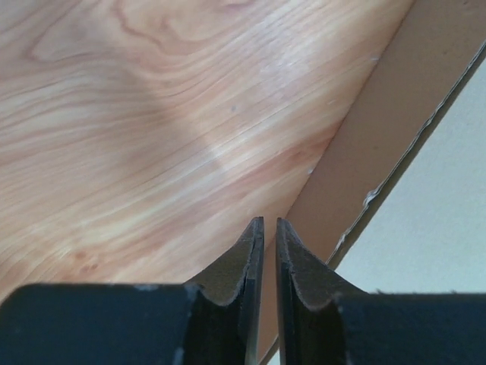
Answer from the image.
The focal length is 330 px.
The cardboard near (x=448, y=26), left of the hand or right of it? right
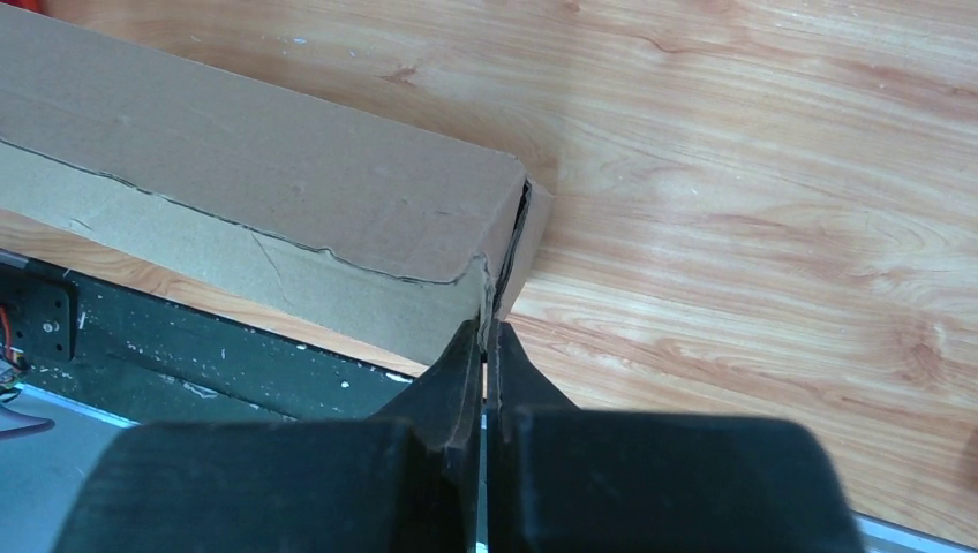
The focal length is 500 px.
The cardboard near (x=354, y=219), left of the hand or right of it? left
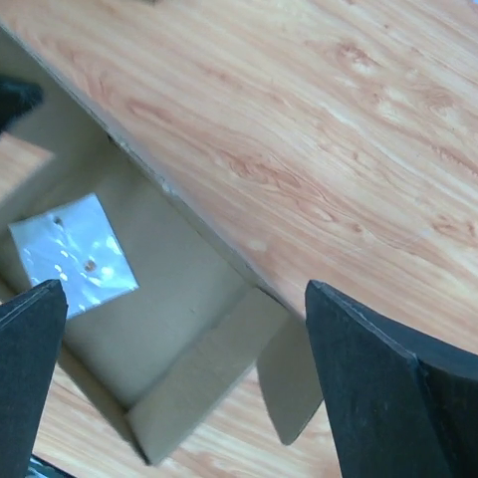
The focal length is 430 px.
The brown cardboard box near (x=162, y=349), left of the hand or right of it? left
